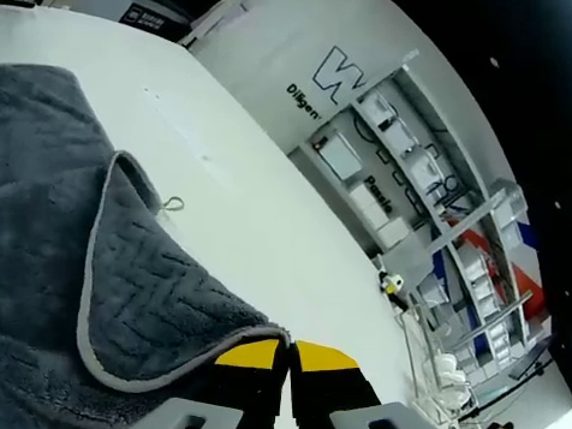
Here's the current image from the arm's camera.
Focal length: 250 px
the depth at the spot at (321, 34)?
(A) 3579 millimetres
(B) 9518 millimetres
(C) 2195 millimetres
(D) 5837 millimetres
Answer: (C) 2195 millimetres
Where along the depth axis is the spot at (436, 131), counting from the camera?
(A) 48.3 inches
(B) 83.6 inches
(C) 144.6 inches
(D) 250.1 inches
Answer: (B) 83.6 inches
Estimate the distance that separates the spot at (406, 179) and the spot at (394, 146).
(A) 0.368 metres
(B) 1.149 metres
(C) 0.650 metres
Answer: (C) 0.650 metres
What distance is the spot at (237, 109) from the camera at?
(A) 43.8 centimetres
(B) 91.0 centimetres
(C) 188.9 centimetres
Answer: (B) 91.0 centimetres
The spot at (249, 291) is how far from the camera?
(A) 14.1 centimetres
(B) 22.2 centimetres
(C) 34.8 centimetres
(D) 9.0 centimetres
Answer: (C) 34.8 centimetres
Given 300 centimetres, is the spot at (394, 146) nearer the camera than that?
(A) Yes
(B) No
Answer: (A) Yes
